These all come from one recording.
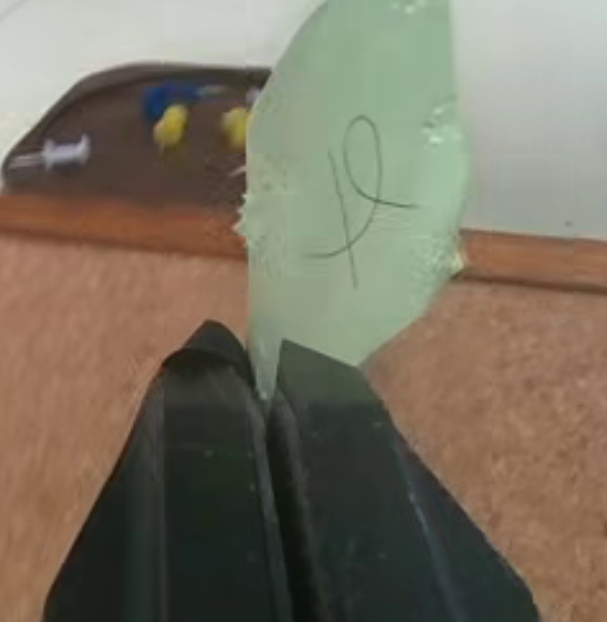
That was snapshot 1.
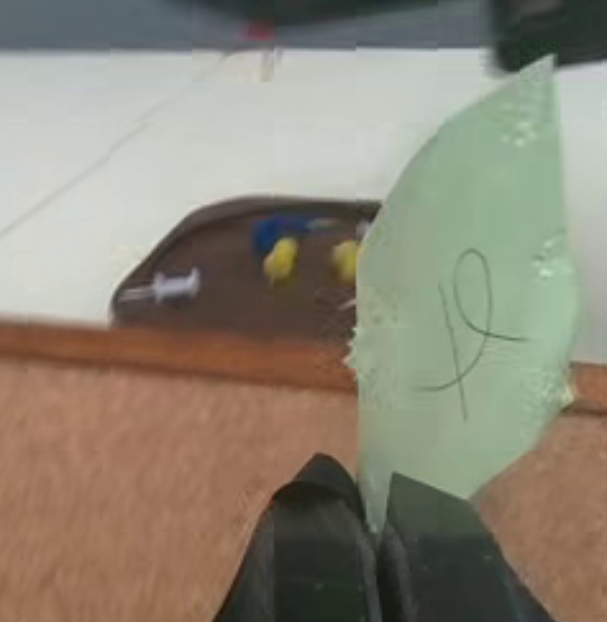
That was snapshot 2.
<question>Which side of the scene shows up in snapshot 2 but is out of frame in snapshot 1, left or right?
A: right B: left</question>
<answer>B: left</answer>
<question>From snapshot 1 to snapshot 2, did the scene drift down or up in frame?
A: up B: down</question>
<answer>B: down</answer>
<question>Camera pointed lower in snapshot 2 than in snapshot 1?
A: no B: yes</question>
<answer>A: no</answer>
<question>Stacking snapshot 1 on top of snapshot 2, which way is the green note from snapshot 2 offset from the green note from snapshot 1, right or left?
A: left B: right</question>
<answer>B: right</answer>
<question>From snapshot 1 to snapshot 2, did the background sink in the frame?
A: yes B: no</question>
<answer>A: yes</answer>
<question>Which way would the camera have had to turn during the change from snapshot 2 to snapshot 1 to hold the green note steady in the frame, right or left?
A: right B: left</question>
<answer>B: left</answer>
